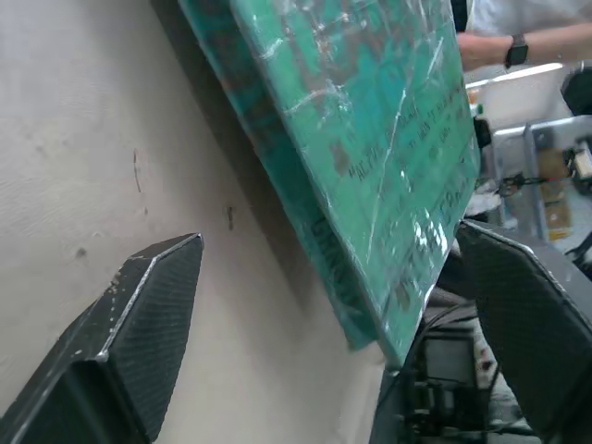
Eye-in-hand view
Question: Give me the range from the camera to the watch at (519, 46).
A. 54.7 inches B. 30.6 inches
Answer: B.

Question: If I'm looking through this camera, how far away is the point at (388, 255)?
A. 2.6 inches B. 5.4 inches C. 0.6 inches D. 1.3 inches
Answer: B.

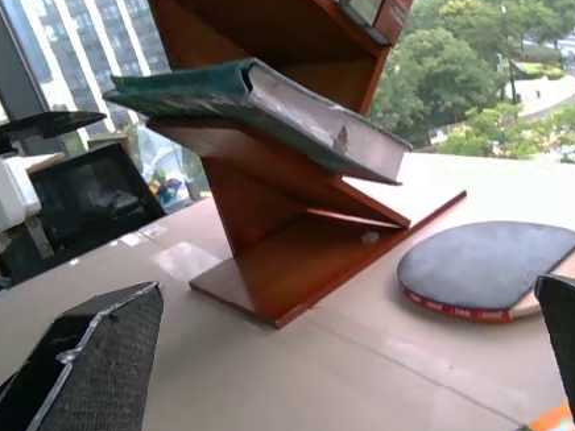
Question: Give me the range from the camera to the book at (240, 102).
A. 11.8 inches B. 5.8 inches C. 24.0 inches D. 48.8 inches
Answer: A.

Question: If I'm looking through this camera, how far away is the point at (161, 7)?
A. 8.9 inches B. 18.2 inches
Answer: B.

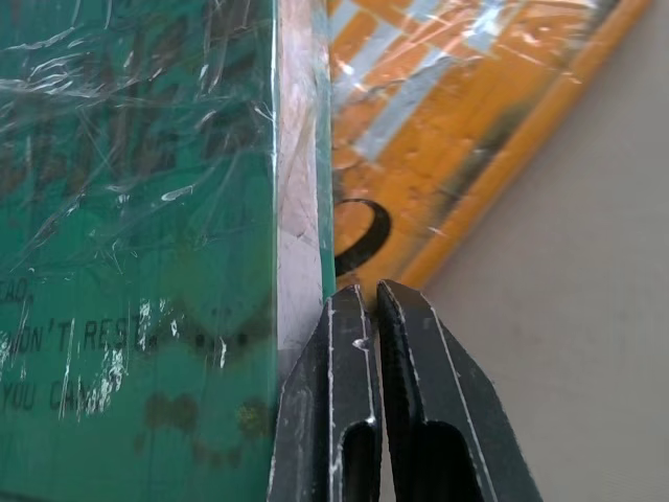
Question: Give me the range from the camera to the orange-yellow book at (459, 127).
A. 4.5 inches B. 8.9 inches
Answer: A.

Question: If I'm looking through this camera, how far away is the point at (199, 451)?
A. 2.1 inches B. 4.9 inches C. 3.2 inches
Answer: C.

